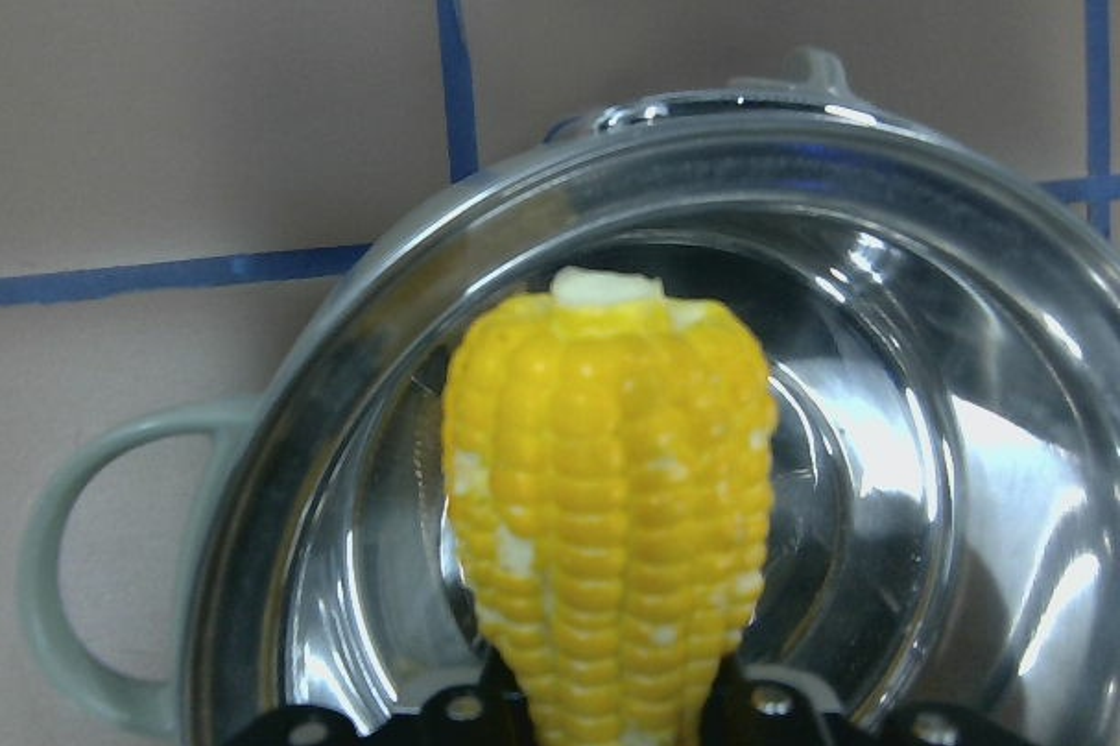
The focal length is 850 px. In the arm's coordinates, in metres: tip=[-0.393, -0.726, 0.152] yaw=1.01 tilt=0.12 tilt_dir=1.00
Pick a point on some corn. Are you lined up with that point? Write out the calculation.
Corn: pixel (609, 407)
Where the gripper would land: (600, 632)
Error right in the image ≈ -0.006 m
Error up in the image ≈ 0.051 m
Image right, in the arm's axes = (cos(yaw), sin(yaw)) = (cos(1.01), sin(1.01)) = (0.532, 0.847)
Image up, in the arm's axes = (-sin(yaw), cos(yaw)) = (-0.847, 0.532)
Move = error right × image right + error up × image up = -0.006 × (0.532, 0.847) + 0.051 × (-0.847, 0.532) = (-0.046, 0.022) m
Target = tip + move = (-0.393, -0.726) + (-0.046, 0.022) = (-0.439, -0.704) m
Length of the move = √((-0.046)² + 0.022²) = 0.051 m
Lined up (within 0.02 m)? 0.051 ≥ 0.02, so no
